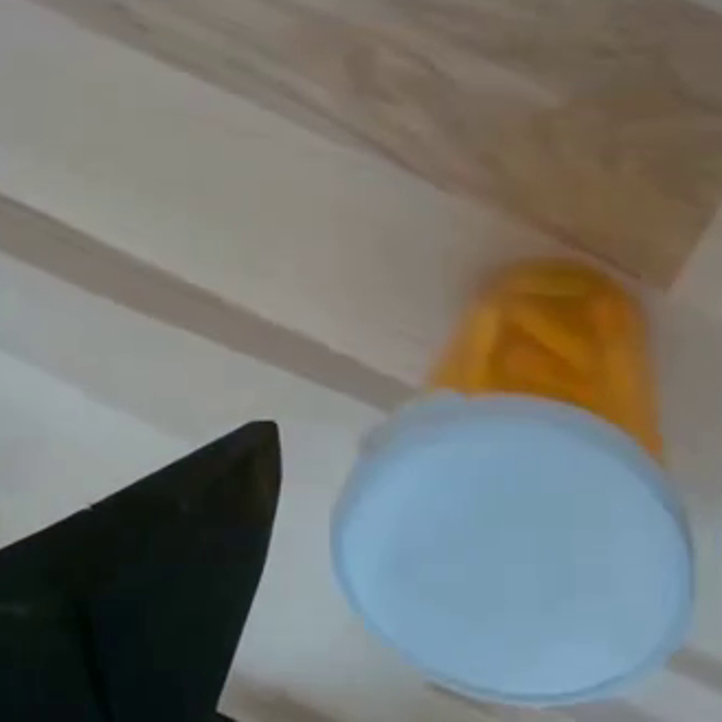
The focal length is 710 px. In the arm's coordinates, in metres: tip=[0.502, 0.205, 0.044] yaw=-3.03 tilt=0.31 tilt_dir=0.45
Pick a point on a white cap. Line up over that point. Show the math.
White cap: at (514, 554)
Going straight down, the gripper lands at: (509, 452)
Error right in the picture ≈ 0.005 m
Error up in the picture ≈ 0.001 m
Picture right, in the arm's axes = (cos(yaw), sin(yaw)) = (cos(-3.03), sin(-3.03)) = (-0.994, -0.111)
Picture up, in the arm's axes = (-sin(yaw), cos(yaw)) = (0.111, -0.994)
Move = error right × picture right + error up × picture up = 0.005 × (-0.994, -0.111) + 0.001 × (0.111, -0.994) = (-0.005, -0.002) m
Goal = tip + move = (0.502, 0.205) + (-0.005, -0.002) = (0.497, 0.203) m
Length of the move = √((-0.005)² + (-0.002)²) = 0.005 m
Lined up before the move (within 0.02 m)? 0.005 < 0.02, so yes
